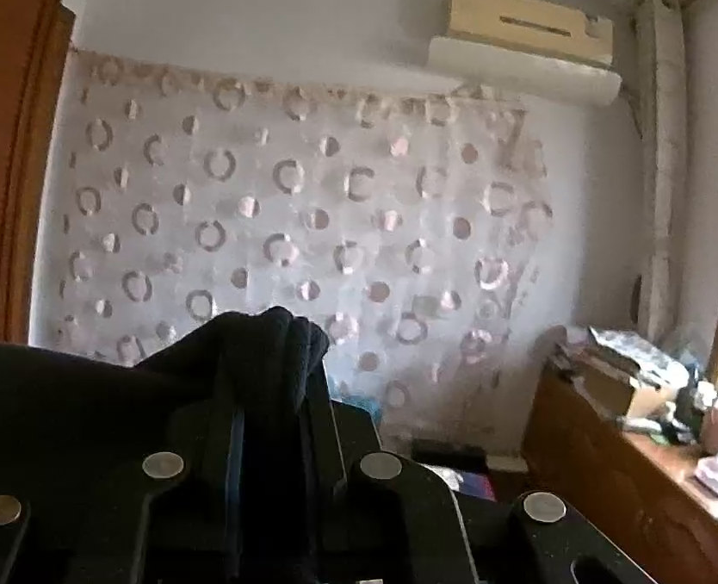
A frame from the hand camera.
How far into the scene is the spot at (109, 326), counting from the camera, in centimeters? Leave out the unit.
221.5

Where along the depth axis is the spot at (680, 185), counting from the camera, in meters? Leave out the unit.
1.900

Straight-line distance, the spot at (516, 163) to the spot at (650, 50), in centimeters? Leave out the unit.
79.1

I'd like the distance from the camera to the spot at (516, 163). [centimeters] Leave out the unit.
216.3

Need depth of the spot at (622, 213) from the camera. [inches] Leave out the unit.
87.1

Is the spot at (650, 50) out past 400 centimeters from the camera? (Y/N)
N

